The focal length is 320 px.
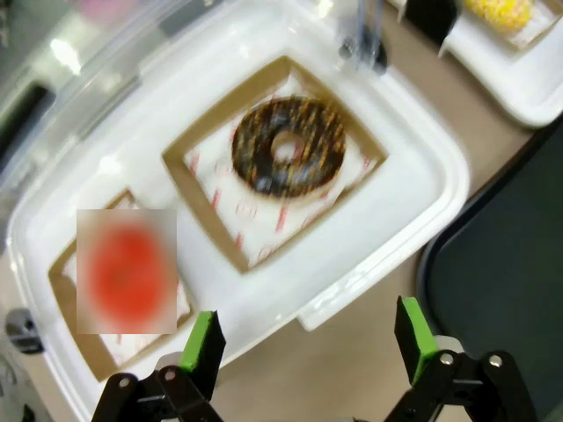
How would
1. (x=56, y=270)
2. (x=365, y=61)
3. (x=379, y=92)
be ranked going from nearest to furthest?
1. (x=365, y=61)
2. (x=379, y=92)
3. (x=56, y=270)

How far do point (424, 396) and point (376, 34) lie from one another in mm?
232

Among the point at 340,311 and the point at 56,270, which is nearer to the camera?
the point at 340,311

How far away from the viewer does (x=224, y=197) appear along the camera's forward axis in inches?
10.85

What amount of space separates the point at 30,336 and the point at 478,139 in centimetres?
50.3

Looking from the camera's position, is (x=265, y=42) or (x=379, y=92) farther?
(x=265, y=42)

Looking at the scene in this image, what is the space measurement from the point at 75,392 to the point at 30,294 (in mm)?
128

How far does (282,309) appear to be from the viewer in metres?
0.25

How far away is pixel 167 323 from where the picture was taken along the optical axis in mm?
262

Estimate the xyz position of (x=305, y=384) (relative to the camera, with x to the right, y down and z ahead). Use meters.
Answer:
(0.020, 0.144, 0.246)

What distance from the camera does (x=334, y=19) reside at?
10.89 inches

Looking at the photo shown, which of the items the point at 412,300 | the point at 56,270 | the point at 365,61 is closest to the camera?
the point at 412,300

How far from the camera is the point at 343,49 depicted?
243 mm

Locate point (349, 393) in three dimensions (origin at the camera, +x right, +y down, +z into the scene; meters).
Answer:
(0.058, 0.151, 0.238)

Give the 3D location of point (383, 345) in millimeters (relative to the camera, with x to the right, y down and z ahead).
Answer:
(85, 108, 240)

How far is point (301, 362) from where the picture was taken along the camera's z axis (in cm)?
25.0

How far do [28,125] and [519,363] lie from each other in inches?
15.02

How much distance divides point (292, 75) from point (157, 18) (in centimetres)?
15.4

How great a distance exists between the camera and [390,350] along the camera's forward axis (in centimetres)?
23.8

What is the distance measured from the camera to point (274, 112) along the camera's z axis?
0.25 m

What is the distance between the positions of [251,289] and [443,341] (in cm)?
18.2

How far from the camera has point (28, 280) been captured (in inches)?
11.65

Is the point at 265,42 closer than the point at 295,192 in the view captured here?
No
